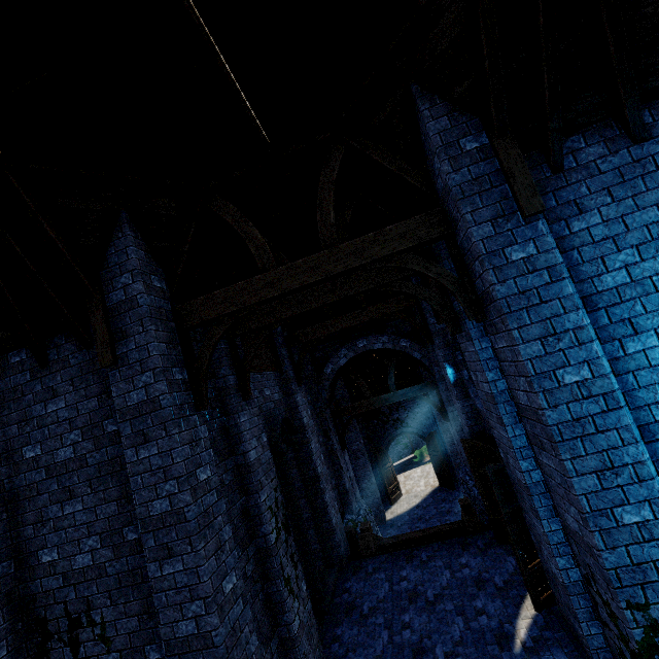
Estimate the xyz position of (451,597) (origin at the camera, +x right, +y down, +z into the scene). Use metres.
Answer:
(2.61, 5.75, 7.06)

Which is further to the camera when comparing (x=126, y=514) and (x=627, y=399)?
(x=126, y=514)

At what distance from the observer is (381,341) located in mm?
12773

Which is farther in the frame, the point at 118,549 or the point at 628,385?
the point at 118,549

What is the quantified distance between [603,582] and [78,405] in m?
7.13

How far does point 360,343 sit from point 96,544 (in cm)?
970

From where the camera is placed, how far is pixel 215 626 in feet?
13.3

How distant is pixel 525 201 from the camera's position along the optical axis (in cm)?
379

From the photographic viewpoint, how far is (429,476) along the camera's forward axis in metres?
22.8

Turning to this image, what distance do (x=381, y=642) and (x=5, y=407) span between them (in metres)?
8.03

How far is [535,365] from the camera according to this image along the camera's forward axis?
3688mm

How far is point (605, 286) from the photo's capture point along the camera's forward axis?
3895mm

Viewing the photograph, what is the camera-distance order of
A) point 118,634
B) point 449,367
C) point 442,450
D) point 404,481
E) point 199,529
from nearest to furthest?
point 199,529, point 118,634, point 449,367, point 442,450, point 404,481

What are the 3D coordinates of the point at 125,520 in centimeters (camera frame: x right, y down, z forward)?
(-294, 275, 474)

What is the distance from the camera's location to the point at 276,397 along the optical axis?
9188 mm

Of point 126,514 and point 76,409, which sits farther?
point 76,409

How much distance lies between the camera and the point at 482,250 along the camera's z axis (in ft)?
12.8

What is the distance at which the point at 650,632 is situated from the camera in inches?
128

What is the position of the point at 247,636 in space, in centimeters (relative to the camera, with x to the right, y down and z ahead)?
(-112, 422, 452)

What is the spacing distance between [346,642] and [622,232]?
8660 millimetres

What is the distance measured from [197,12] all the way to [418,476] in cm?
2554

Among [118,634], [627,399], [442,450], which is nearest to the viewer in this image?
[627,399]

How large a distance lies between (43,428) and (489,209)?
716 cm
